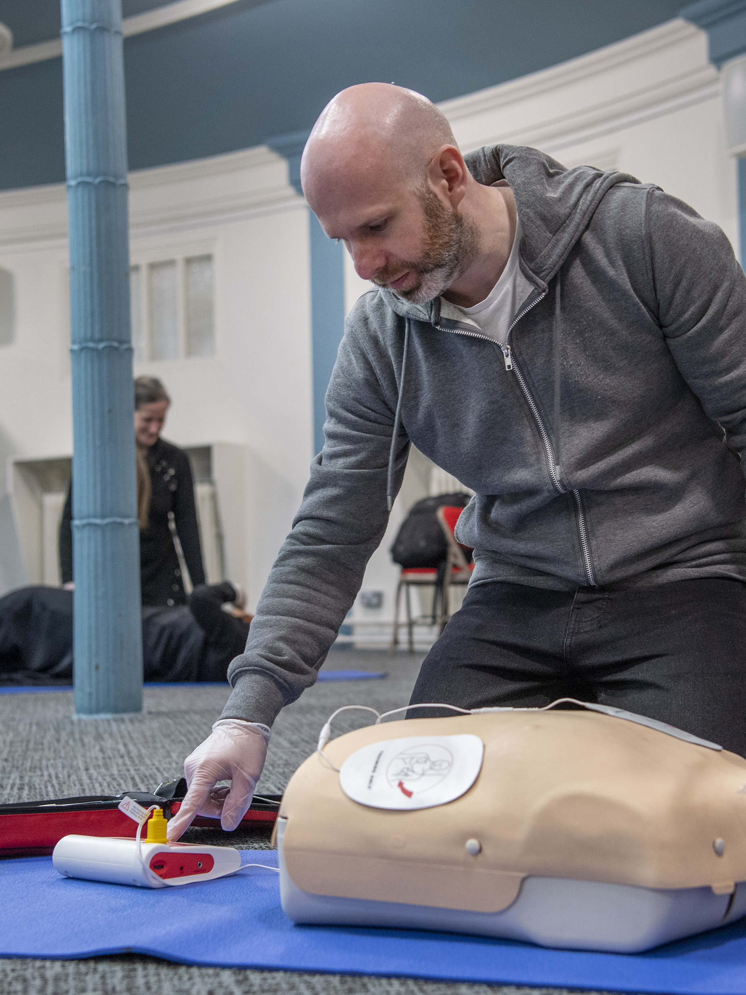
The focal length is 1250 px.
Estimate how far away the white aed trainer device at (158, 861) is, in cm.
130.4
